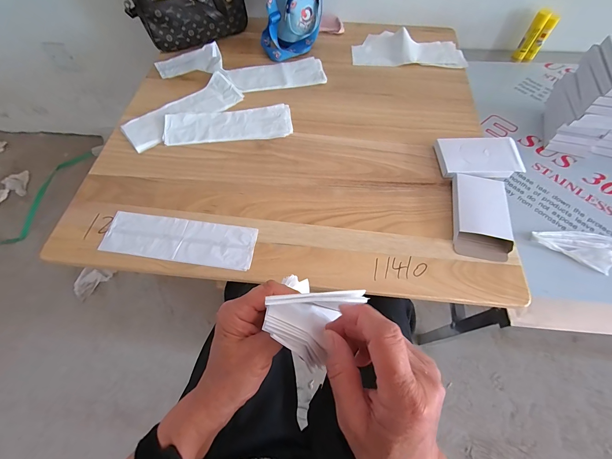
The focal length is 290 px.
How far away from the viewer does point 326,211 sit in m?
0.503

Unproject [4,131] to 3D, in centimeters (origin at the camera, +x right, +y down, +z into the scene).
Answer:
(-126.0, -40.9, 119.2)

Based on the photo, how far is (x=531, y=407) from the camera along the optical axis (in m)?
0.804

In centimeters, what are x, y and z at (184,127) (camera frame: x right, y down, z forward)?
(-25.0, -20.9, 58.5)

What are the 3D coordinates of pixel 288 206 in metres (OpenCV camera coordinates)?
(-0.031, -0.041, 0.505)

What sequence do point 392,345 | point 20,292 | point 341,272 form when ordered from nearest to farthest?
point 392,345 → point 341,272 → point 20,292

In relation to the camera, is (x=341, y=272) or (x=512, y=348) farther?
(x=512, y=348)

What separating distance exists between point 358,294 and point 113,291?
1.003 meters

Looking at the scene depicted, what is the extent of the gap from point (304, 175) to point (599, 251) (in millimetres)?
552

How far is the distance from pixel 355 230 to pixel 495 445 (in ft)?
2.505

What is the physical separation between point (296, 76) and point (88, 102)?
3.064 feet

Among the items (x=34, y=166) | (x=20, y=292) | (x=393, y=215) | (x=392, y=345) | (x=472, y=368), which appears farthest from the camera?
(x=34, y=166)

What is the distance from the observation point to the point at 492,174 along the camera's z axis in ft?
1.754

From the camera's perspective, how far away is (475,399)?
81.2 cm

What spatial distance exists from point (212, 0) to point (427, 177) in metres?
0.641

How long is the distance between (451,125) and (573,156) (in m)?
0.291

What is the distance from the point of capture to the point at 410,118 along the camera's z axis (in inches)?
24.24

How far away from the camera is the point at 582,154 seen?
0.629 metres

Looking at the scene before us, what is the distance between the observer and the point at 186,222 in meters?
0.487

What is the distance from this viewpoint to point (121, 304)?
36.64 inches

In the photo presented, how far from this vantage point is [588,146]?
620 millimetres

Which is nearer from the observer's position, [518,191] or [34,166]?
[518,191]

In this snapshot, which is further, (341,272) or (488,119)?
(488,119)
